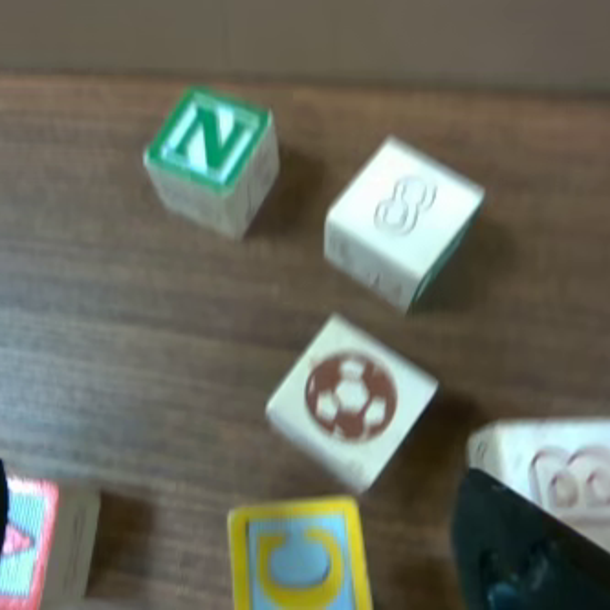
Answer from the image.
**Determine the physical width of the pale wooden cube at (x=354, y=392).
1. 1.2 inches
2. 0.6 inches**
1

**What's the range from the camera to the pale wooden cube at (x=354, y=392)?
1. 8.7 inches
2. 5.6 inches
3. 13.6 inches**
2

